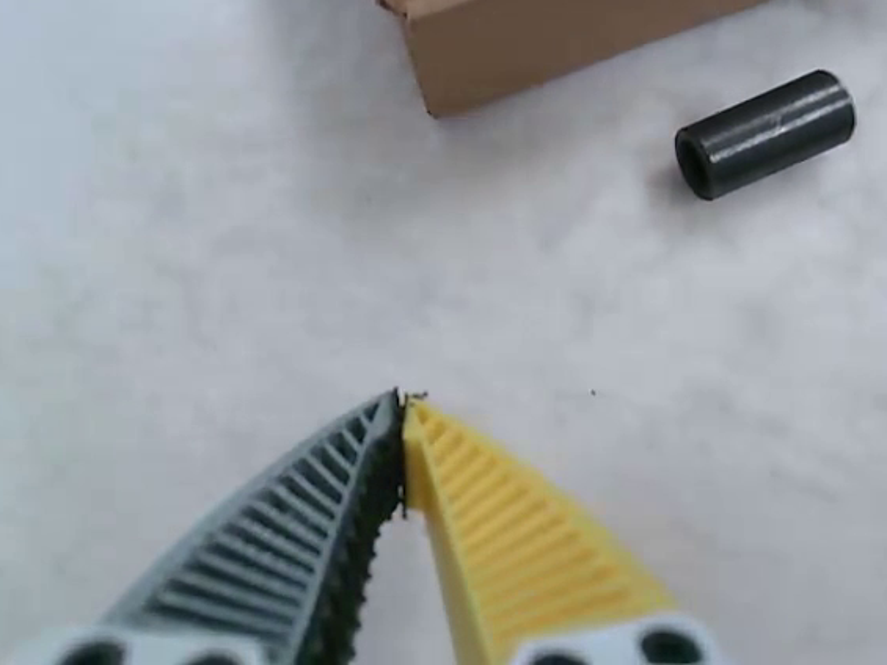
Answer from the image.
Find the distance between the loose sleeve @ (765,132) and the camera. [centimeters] 15.6 centimeters
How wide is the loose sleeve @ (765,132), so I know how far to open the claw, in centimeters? 1.7 centimeters
